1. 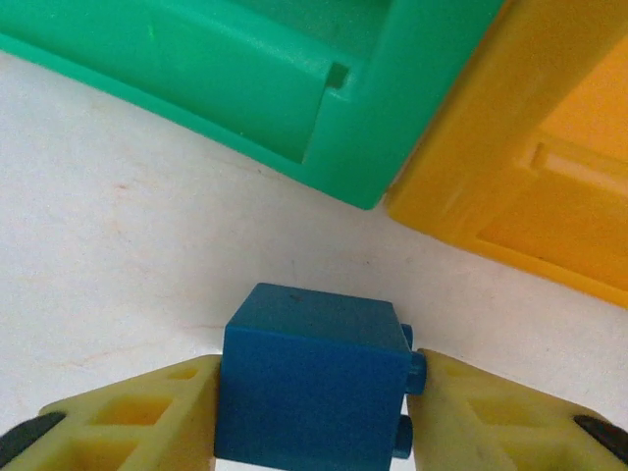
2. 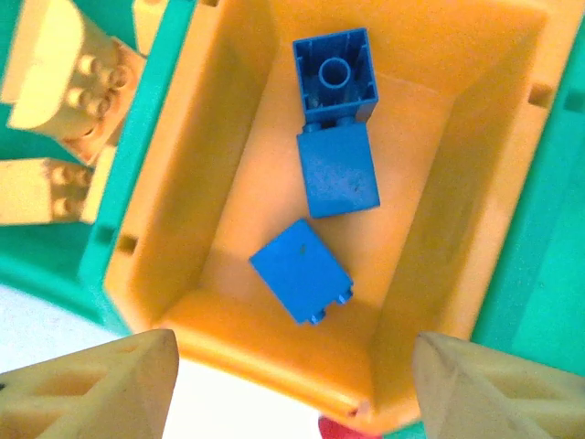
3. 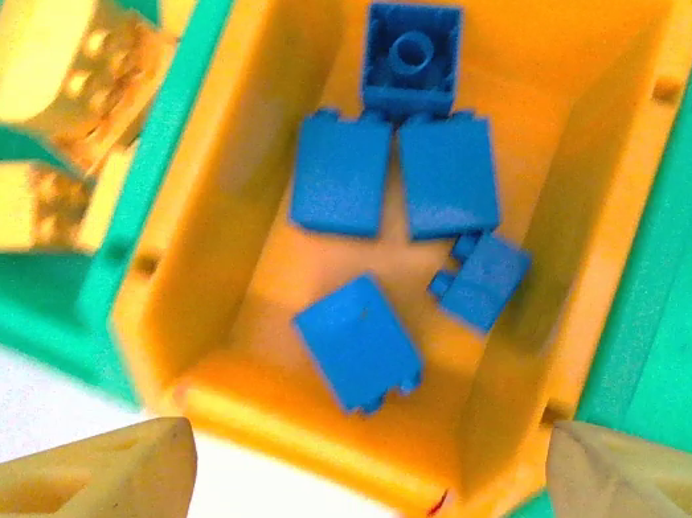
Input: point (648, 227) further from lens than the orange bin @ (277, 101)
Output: No
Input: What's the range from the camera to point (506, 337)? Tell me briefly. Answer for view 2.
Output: 11.1 cm.
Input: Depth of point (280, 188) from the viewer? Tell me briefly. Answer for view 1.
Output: Close to 10.5 cm.
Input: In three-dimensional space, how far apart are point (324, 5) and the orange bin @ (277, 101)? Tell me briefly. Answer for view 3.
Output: Somewhere around 4.0 cm.
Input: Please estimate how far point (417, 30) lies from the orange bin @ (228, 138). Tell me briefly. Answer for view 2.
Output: Straight line: 9.2 cm.
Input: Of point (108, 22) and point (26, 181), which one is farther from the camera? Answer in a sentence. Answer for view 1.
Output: I think point (26, 181).
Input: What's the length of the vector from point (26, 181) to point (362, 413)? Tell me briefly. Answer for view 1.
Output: 11.1 cm or so.
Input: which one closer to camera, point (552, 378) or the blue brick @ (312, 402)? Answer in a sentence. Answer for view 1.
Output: It's the blue brick @ (312, 402).
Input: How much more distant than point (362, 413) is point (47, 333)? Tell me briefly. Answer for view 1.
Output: By about 3.8 cm.
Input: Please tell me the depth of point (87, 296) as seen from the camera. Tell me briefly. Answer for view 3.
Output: 14.2 cm, roughly.
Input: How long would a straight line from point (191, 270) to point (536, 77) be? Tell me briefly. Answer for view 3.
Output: About 14.6 cm, straight-line.
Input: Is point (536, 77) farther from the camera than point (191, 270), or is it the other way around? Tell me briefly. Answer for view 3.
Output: Point (536, 77), by depth.
